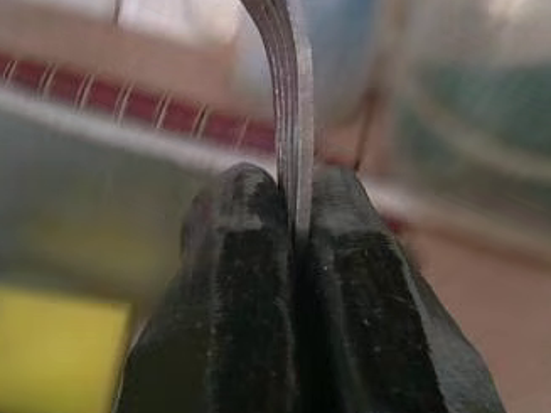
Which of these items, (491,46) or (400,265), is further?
(491,46)

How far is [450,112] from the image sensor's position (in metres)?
0.248

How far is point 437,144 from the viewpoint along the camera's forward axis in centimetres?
25.7

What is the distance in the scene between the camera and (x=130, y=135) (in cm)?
29.8

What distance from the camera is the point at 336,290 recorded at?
0.069 meters

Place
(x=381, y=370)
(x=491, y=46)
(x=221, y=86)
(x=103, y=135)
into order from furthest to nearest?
(x=221, y=86) → (x=103, y=135) → (x=491, y=46) → (x=381, y=370)

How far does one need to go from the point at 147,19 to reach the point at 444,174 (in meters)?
0.192

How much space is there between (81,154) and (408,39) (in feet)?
0.508

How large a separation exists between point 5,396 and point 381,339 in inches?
12.08

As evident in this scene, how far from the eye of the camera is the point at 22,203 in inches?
13.24

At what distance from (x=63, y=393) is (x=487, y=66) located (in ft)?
0.798

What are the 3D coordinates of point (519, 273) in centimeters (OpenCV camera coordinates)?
(9.1, 2.5, 26.7)

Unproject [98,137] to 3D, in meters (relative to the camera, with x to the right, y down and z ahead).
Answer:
(-0.080, -0.031, 0.300)

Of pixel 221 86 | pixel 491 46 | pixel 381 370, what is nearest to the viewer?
pixel 381 370

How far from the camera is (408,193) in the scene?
0.275 m

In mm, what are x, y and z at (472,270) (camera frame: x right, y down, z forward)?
(73, 23, 264)

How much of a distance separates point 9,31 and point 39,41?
0.018 m

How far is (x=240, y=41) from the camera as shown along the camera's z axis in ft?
1.031

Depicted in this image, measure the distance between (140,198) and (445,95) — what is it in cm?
14.7

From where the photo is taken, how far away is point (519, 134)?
0.241 m

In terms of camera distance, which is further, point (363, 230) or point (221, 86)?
point (221, 86)

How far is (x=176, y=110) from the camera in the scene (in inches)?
12.30
